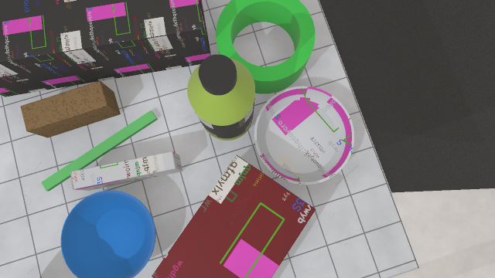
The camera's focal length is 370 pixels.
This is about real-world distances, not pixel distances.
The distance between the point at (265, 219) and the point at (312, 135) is 0.120 metres.
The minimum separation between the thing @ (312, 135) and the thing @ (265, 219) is 0.008 metres.
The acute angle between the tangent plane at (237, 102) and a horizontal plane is 59 deg.
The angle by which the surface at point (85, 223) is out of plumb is 38 deg.
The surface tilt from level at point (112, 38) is 1 deg.
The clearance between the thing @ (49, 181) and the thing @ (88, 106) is 0.018 metres.
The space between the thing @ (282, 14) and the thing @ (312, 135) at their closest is 0.006 metres.
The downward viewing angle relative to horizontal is 81 deg.
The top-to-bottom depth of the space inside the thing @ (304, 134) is 0.020 metres.
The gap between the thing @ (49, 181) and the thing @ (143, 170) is 0.008 metres.
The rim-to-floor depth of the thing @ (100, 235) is 0.034 metres.
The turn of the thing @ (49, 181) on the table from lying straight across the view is 35 deg.
